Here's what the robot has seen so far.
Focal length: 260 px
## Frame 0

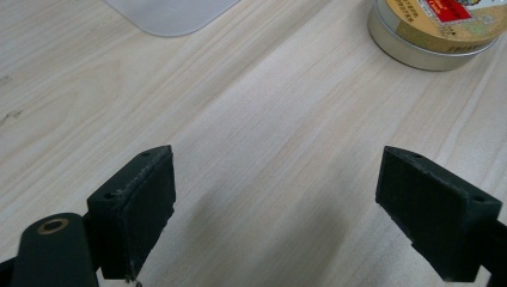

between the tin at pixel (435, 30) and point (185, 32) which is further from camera Point (185, 32).
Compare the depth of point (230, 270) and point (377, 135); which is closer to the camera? Point (230, 270).
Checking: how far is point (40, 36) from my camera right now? 16.3 cm.
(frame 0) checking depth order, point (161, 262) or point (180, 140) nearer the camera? Point (161, 262).
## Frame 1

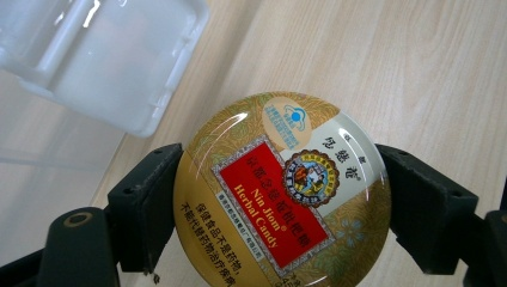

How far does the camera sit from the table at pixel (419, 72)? 17.5 cm.
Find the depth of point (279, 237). 7.7 cm.
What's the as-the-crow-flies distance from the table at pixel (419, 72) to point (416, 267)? 12.5 cm.
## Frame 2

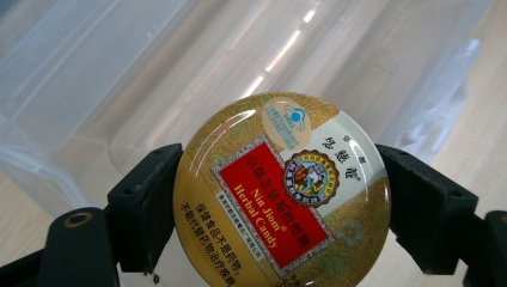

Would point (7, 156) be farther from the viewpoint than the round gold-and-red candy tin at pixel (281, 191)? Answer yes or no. Yes.
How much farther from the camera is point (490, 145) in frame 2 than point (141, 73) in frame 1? 10.1 cm.
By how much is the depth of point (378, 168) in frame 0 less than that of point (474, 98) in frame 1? 4.3 cm.
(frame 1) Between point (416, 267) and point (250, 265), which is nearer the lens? Point (250, 265).
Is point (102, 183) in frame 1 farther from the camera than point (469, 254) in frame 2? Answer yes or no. Yes.
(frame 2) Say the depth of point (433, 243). 6.9 cm.
